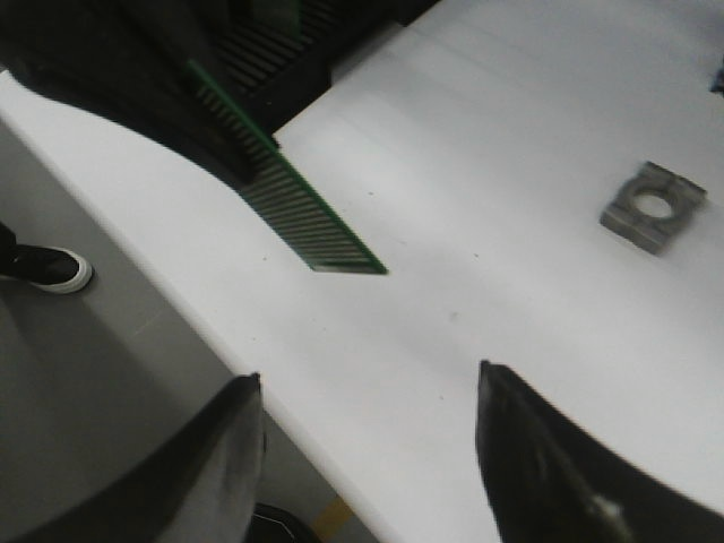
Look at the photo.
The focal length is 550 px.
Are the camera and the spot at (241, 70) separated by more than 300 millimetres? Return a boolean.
true
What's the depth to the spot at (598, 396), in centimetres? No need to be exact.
28 centimetres
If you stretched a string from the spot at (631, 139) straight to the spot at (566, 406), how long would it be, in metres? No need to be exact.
0.19 metres
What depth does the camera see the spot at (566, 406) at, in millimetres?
282 millimetres
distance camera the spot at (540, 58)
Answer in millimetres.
412 millimetres
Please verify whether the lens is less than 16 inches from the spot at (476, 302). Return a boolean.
true
